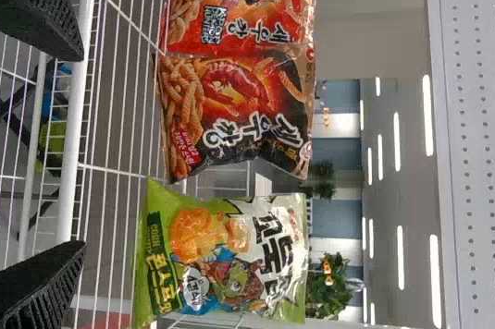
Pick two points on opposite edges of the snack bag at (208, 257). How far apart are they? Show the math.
Real size: about 21.6 cm
Endpoints: (136, 253), (307, 263)
Size in pixels = sqrt((307 - 136)^2 + (263 - 253)^2) = 171 px
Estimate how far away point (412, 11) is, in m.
1.478
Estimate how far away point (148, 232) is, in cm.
40.4
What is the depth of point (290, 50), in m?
0.441
